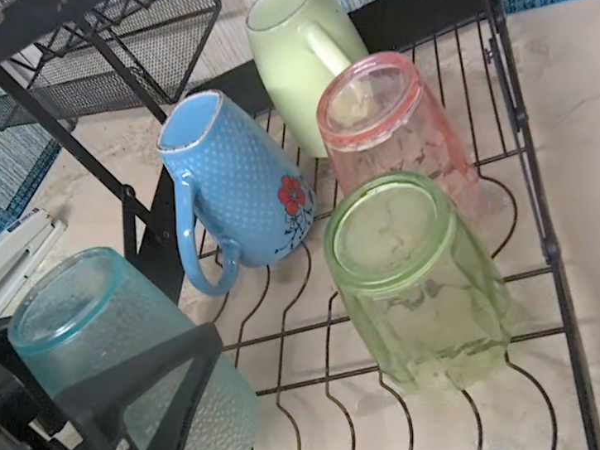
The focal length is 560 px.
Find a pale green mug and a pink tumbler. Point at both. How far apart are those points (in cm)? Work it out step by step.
Pale green mug: at (306, 43), depth ≈ 38.2 cm
Pink tumbler: at (389, 130), depth ≈ 30.6 cm
Offset across the image ≈ 8.8 cm
Depth offset = 38.2 − 30.6 = 7.6 cm
Straight-line distance = √(offset across the image² + depth offset²) = √(8.8² + 7.6²) = 11.6 cm
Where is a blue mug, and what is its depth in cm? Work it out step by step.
Position in the image: (245, 192)
Edges: (177, 213), (281, 149)
Size in the image = √((281 − 177)² + (213 − 149)²) = 122 px
Physical size ≈ 8.3 cm
Distance = focal length × physical size ÷ size in the image = 560 × 8.3 ÷ 122 = 38.1 cm
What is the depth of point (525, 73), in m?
0.425
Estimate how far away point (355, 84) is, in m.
0.330
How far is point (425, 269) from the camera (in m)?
0.246
